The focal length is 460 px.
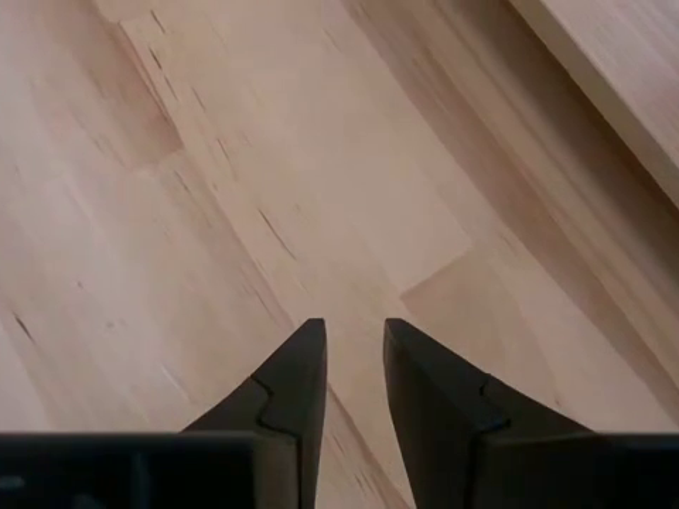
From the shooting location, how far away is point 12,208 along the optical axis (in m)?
0.165

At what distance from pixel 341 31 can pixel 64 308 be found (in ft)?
0.591

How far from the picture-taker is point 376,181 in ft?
0.678

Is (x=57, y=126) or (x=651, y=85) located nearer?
(x=57, y=126)

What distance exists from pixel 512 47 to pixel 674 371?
0.179 metres

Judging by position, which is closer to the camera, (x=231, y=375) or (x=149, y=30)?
(x=231, y=375)

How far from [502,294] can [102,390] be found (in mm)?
164

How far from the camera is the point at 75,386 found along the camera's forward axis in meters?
0.151

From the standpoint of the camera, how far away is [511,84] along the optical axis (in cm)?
24.6

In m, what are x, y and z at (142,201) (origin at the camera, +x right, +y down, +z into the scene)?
(-0.079, -0.021, 0.178)

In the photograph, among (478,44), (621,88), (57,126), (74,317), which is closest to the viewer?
(74,317)

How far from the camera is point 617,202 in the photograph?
0.772 feet

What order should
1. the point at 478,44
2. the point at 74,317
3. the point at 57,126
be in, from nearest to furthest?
the point at 74,317 → the point at 57,126 → the point at 478,44

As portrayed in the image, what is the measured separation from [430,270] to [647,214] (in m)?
0.125

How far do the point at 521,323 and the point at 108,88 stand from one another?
0.669ft

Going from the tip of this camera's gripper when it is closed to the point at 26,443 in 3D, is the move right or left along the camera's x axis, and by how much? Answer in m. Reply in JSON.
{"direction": "left", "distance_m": 0.029}

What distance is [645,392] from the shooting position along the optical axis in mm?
204

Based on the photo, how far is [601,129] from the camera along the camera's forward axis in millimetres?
243

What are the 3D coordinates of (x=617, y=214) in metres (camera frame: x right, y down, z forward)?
(0.138, -0.020, 0.233)

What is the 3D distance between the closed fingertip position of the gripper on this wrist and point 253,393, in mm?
46

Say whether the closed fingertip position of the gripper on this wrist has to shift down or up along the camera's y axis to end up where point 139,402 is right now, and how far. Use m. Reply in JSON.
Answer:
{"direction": "down", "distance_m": 0.032}

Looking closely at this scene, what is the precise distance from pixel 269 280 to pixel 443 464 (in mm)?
117

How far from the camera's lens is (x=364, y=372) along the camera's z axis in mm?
177

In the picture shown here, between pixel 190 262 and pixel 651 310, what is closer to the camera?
pixel 190 262

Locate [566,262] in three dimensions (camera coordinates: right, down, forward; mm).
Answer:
(105, 4, 217)

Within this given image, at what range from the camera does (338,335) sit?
0.180m

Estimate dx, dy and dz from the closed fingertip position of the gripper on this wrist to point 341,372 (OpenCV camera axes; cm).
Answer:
(-0.5, 2.6, 6.6)
